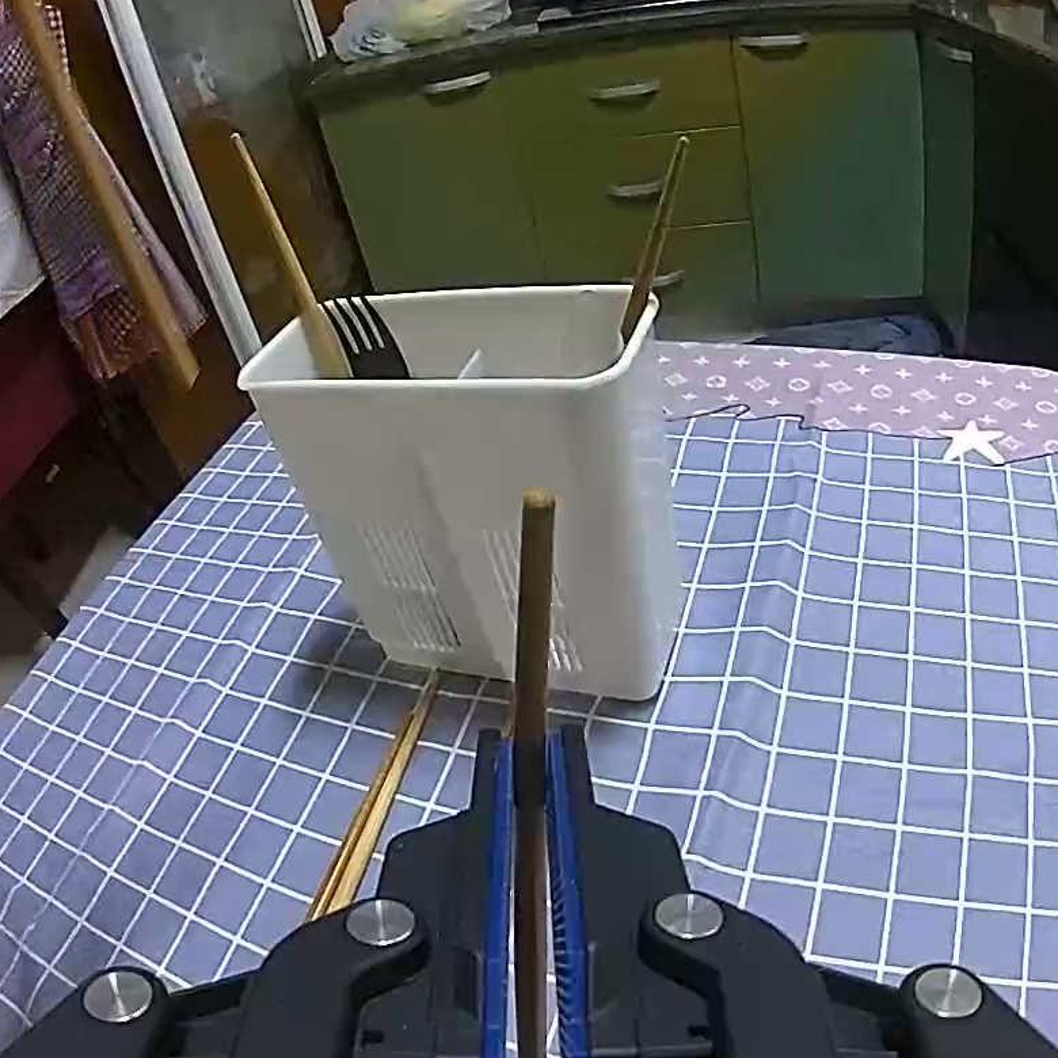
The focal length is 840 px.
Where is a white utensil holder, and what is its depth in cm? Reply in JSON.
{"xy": [413, 474], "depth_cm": 28.7}
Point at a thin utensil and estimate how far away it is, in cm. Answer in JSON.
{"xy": [315, 320], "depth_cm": 31.8}
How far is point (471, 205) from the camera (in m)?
1.72
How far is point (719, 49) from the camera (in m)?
1.41
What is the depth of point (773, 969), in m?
0.07
